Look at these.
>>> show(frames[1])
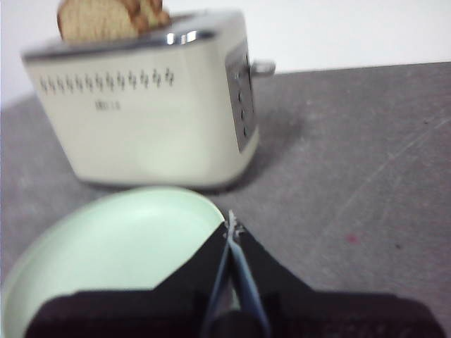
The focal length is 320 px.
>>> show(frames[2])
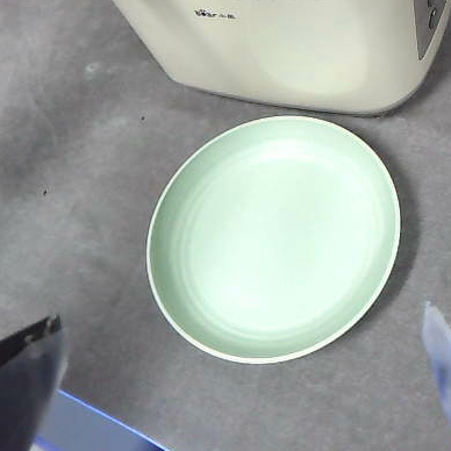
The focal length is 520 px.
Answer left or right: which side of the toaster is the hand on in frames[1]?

right

